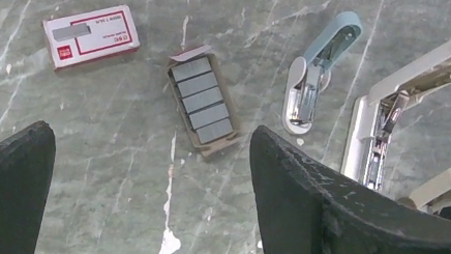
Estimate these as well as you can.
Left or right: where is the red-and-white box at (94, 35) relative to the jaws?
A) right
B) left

B) left

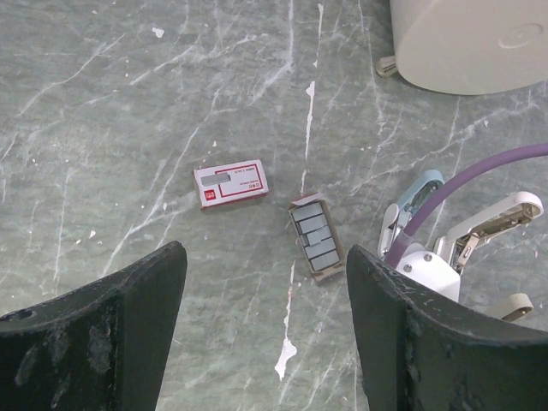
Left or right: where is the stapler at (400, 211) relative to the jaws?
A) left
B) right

B) right

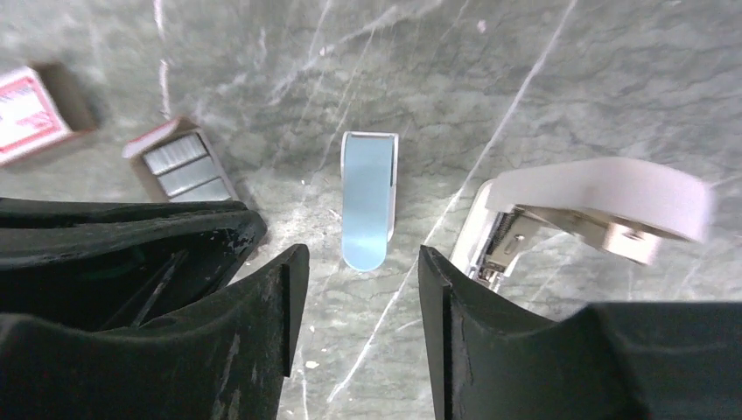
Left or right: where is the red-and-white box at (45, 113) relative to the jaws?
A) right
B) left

B) left

